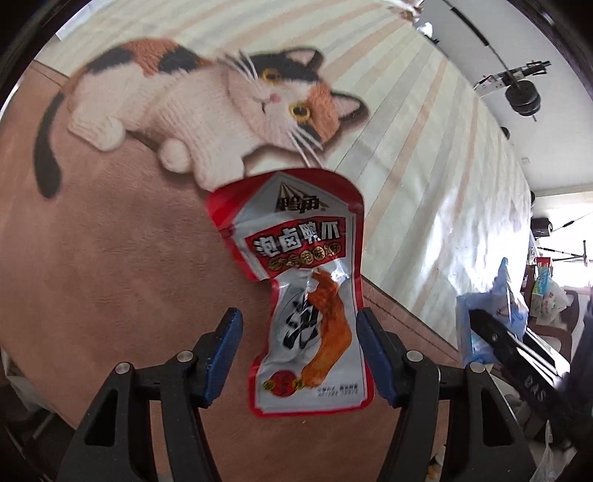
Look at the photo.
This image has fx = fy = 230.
Order the surface at (314,379) and the surface at (183,395) by distance to the camera: which is closest?
1. the surface at (314,379) 2. the surface at (183,395)
2
Order the surface at (460,276) and the surface at (114,277) by distance to the camera: which is closest?
1. the surface at (460,276) 2. the surface at (114,277)
2
Order the surface at (181,113) and the surface at (375,222) by distance to the camera: which is closest?
1. the surface at (375,222) 2. the surface at (181,113)
2
I need the actual distance from the surface at (375,222) to the surface at (314,379), not the on-screen one.
1. 22 cm 2. 13 cm 3. 7 cm 4. 4 cm
2
Would you say the surface at (326,347) sits under 17 cm away from the camera?
1. No 2. Yes
2
What distance separates the surface at (181,113) from the surface at (114,277)?
1. 106 cm 2. 52 cm 3. 26 cm 4. 13 cm
4
